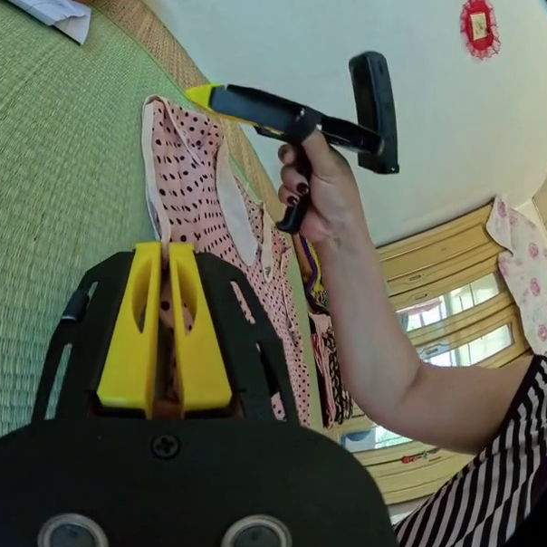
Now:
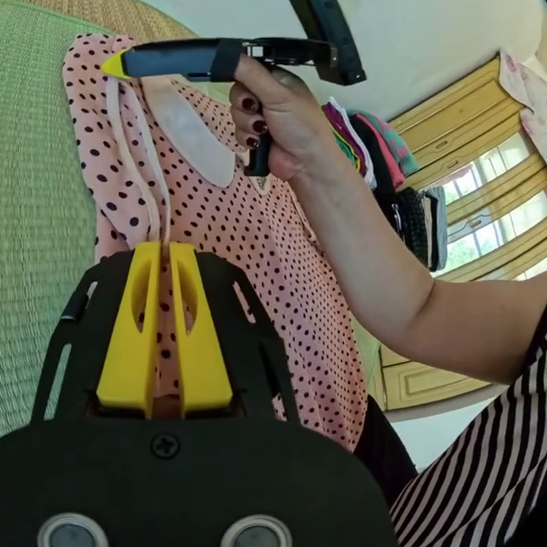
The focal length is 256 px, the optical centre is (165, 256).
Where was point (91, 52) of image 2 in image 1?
[196, 130]
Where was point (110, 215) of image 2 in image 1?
hidden
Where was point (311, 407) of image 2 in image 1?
hidden
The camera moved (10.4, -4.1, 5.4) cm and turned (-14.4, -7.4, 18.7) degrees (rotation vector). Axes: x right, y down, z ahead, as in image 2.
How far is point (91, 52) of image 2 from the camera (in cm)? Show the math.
Match in image 1: (196, 130)
Lens distortion: too large to triangulate
Depth by eye: about 25.3 cm
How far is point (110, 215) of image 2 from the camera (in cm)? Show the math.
Match in image 1: hidden, so can't triangulate
Depth by eye: about 20.5 cm
